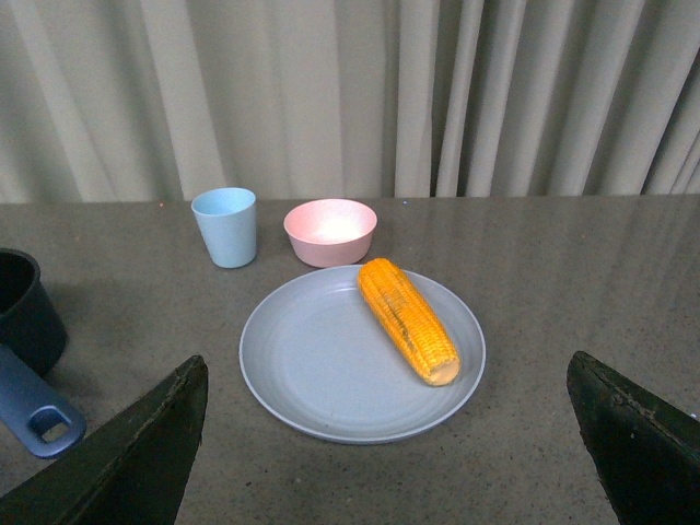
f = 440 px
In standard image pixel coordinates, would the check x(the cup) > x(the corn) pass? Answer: No
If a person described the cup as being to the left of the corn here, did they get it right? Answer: Yes
